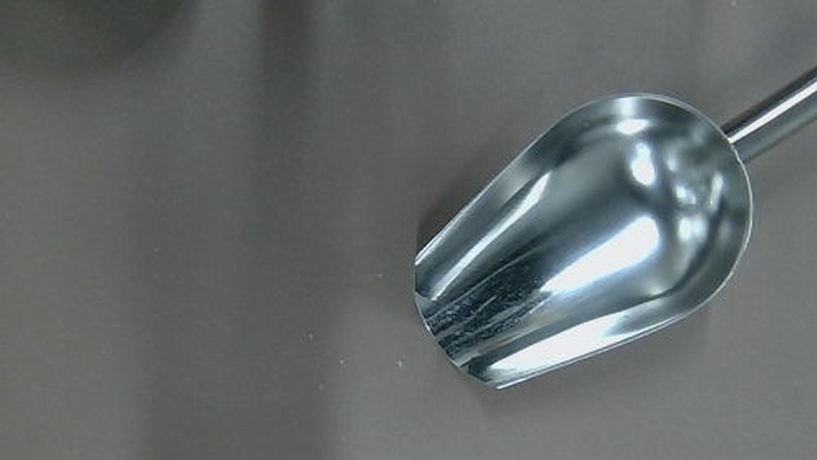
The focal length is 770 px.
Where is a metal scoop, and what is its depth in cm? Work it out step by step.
Pixel: (610, 231)
Endpoints: (623, 97), (747, 238)
Size in pixels = √((747 - 623)² + (238 - 97)²) = 188 px
Actual size ≈ 7.6 cm
Depth = focal length · actual size / size in pixels = 770 · 7.6 / 188 = 31.1 cm
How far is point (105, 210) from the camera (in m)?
0.359
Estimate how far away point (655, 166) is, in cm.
32.1
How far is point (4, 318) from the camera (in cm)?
36.2
